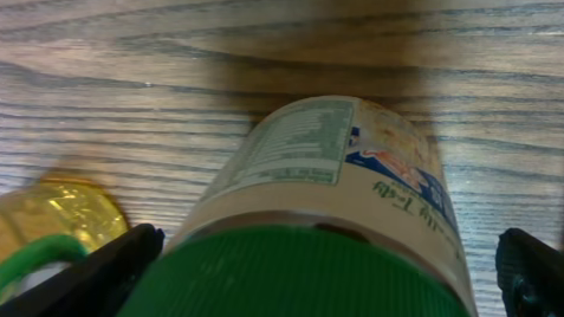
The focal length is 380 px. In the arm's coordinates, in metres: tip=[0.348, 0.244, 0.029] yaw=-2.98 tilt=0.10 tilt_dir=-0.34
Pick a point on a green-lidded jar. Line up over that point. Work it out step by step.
Green-lidded jar: pixel (317, 238)
Going straight down, the gripper lands at: (348, 173)
Gap right in the picture ≈ -0.001 m
Gap up in the picture ≈ 0.025 m, ignoring height (the point only appears below the landing spot because of the viewpoint)
Picture right, in the arm's axes = (cos(yaw), sin(yaw)) = (cos(-2.98), sin(-2.98)) = (-0.987, -0.161)
Picture up, in the arm's axes = (-sin(yaw), cos(yaw)) = (0.161, -0.987)
Move = gap right × picture right + gap up × picture up = -0.001 × (-0.987, -0.161) + 0.025 × (0.161, -0.987) = (0.005, -0.025) m
New position = tip + move = (0.348, 0.244) + (0.005, -0.025) = (0.353, 0.219) m
Distance to move = √(0.005² + (-0.025)²) = 0.025 m
Already lined up (within 0.02 m)? 0.025 ≥ 0.02, so no
